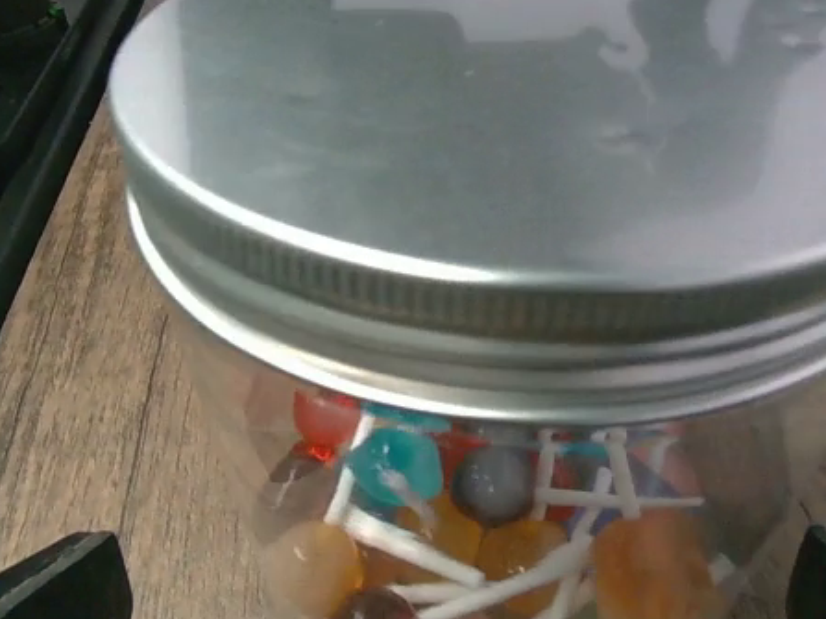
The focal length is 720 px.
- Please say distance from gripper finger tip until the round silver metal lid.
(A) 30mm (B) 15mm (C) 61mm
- (C) 61mm
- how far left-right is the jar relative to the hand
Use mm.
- right 5mm
